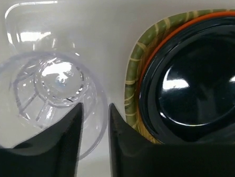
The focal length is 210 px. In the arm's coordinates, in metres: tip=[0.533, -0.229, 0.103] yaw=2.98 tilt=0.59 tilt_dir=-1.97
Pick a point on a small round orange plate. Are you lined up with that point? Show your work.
Small round orange plate: pixel (156, 50)
Where the gripper would land: (86, 75)
Gap right in the image ≈ 0.061 m
Gap up in the image ≈ 0.032 m
Image right, in the arm's axes = (cos(yaw), sin(yaw)) = (cos(2.98), sin(2.98)) = (-0.987, 0.161)
Image up, in the arm's axes = (-sin(yaw), cos(yaw)) = (-0.161, -0.987)
Move = gap right × image right + gap up × image up = 0.061 × (-0.987, 0.161) + 0.032 × (-0.161, -0.987) = (-0.065, -0.022) m
Goal = tip + move = (0.533, -0.229) + (-0.065, -0.022) = (0.468, -0.251) m
Distance to move = √((-0.065)² + (-0.022)²) = 0.069 m
Lined up (within 0.02 m)? 0.069 ≥ 0.02, so no
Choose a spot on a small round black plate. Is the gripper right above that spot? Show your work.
Small round black plate: pixel (209, 89)
Where the gripper would land: (86, 75)
Gap right in the image ≈ 0.127 m
Gap up in the image ≈ -0.012 m
Image right, in the arm's axes = (cos(yaw), sin(yaw)) = (cos(2.98), sin(2.98)) = (-0.987, 0.161)
Image up, in the arm's axes = (-sin(yaw), cos(yaw)) = (-0.161, -0.987)
Move = gap right × image right + gap up × image up = 0.127 × (-0.987, 0.161) + (-0.012) × (-0.161, -0.987) = (-0.123, 0.032) m
Goal = tip + move = (0.533, -0.229) + (-0.123, 0.032) = (0.410, -0.197) m
Distance to move = √((-0.123)² + 0.032²) = 0.127 m
Lined up (within 0.02 m)? 0.127 ≥ 0.02, so no
